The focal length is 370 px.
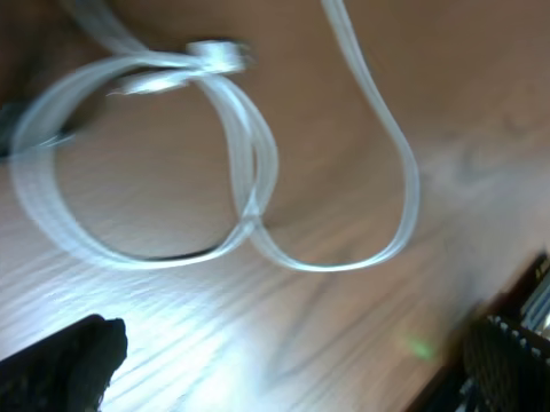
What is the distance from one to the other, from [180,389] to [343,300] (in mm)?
121

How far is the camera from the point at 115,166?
0.17 metres

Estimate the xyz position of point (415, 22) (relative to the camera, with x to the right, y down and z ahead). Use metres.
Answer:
(0.100, -0.131, 0.257)

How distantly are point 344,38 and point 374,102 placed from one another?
4.7cm

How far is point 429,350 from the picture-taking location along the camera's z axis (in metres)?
0.34

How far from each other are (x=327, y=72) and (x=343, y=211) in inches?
3.53

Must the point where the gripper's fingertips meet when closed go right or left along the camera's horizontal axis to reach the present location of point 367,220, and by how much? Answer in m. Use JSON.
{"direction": "right", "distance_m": 0.062}

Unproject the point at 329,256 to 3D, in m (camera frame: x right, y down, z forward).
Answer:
(0.037, 0.035, 0.251)

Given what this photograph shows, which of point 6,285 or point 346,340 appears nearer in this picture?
point 6,285

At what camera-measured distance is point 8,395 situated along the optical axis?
6.5cm

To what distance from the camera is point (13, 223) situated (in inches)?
6.15

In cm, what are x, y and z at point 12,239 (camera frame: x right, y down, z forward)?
(-10.6, 1.4, 15.7)

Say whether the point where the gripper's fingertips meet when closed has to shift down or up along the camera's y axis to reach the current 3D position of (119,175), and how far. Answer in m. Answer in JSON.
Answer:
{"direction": "up", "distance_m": 0.048}

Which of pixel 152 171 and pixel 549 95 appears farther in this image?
pixel 549 95

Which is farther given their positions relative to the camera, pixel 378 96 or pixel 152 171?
pixel 378 96

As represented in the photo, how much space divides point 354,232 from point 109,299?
158 millimetres

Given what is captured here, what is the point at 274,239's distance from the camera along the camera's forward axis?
0.23 m

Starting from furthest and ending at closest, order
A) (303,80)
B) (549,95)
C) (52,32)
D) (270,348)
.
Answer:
(549,95)
(270,348)
(303,80)
(52,32)

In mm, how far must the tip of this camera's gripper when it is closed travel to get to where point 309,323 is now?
165

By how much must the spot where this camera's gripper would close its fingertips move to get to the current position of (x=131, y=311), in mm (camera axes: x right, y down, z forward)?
(-75, 18, 92)

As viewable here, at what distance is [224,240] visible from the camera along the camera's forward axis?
208 mm

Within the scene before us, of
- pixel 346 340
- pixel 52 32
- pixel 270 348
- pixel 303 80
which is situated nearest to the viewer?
pixel 52 32

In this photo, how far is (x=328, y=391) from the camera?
0.27 meters

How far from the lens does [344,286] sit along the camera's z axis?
26.4 cm

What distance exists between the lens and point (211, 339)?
214 mm

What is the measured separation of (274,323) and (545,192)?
1.249 feet

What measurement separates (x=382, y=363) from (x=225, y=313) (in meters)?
0.16
